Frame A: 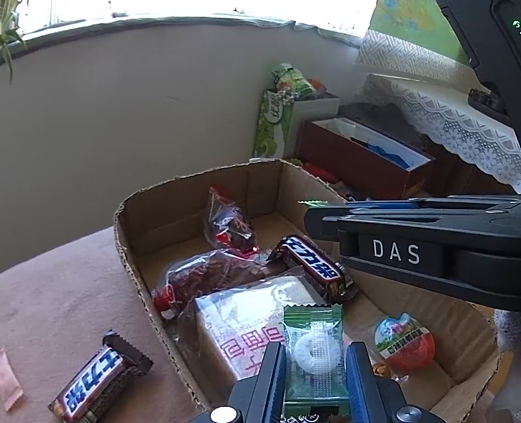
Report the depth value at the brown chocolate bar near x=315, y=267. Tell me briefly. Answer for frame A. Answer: Around 0.253 meters.
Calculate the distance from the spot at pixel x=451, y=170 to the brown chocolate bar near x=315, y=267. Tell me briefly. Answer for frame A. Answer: About 1.207 meters apart.
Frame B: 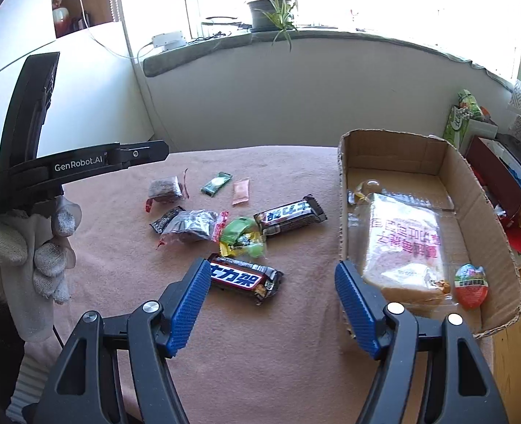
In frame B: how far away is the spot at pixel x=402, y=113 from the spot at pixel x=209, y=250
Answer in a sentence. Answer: It comes to 0.774 meters.
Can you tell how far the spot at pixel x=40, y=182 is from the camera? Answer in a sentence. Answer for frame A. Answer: The camera is 0.579 meters from the spot at pixel x=40, y=182.
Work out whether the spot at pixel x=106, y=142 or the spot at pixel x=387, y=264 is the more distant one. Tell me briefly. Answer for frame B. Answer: Probably the spot at pixel x=106, y=142.
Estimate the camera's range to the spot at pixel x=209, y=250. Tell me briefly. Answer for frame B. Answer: Somewhere near 0.248 meters.
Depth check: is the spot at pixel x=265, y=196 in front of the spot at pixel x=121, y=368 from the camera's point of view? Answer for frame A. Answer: No.
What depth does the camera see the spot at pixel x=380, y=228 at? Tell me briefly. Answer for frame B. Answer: 0.174 meters or so.
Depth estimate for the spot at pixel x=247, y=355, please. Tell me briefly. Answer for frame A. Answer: Estimated at 0.162 meters.
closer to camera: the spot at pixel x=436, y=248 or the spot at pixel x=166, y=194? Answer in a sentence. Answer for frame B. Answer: The spot at pixel x=436, y=248 is nearer the lens.
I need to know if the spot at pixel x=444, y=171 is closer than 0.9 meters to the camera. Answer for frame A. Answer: No.
